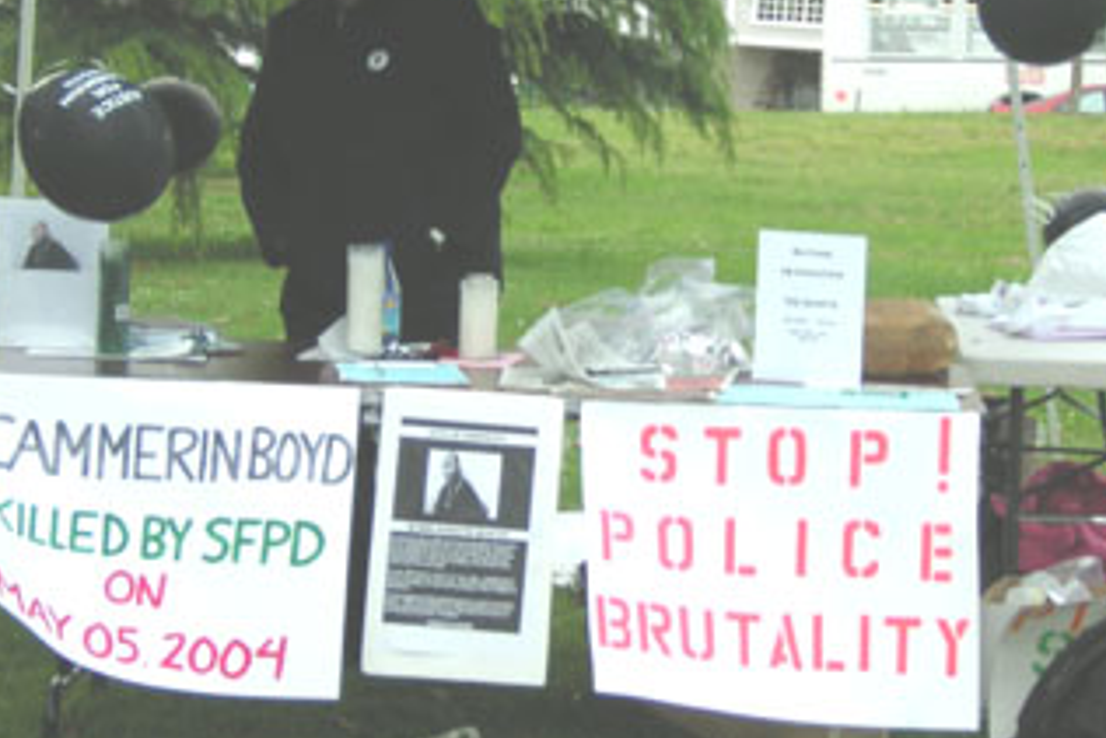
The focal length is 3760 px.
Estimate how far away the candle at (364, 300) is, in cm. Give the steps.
Edge pixels: (366, 243), (366, 357)
Real size ≈ 21.6 cm
Apparent size = 357 − 243 = 114 px
Depth = focal length × real size ÷ apparent size = 3760 × 21.6 ÷ 114 = 712.4 cm
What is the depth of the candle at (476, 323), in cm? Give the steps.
Edge pixels: (480, 273), (476, 361)
Real size ≈ 17.0 cm
Apparent size = √((480 − 476)² + (361 − 273)²) = 88 px
Depth = focal length × real size ÷ apparent size = 3760 × 17.0 ÷ 88 = 726.4 cm
